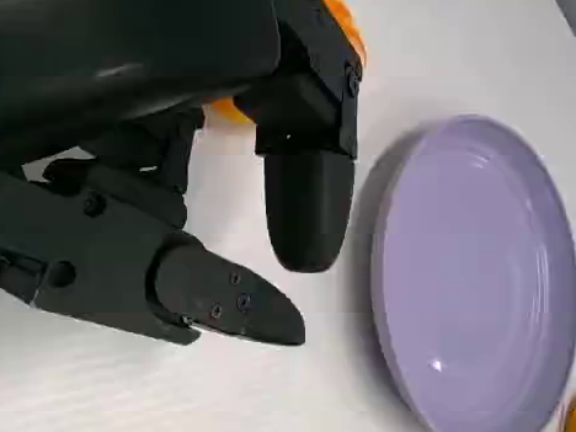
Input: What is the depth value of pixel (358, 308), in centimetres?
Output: Around 25.4 centimetres
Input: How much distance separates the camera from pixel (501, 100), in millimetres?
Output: Around 349 millimetres
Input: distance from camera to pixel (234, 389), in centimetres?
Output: Around 21.1 centimetres
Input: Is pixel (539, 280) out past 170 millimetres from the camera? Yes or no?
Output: Yes
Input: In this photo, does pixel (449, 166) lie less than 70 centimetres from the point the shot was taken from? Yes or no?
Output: Yes
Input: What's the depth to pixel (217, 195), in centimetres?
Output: Around 21.4 centimetres
